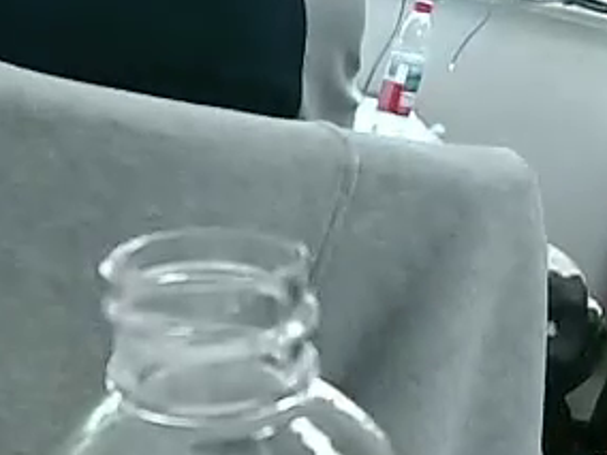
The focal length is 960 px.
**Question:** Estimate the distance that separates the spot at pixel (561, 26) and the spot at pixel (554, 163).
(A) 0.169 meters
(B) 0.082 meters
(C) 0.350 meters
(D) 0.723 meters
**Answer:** (C)

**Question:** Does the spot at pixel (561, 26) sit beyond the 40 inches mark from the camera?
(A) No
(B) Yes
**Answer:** (B)

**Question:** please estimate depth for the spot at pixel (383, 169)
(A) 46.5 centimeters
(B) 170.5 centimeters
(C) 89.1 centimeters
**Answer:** (A)

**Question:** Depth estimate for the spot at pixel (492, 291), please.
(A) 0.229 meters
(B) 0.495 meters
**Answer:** (B)

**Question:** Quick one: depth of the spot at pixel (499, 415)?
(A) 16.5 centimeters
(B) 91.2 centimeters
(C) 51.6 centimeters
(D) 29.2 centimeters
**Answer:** (C)

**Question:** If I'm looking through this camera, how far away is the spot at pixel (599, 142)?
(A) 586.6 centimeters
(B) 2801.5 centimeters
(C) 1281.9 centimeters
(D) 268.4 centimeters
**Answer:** (D)

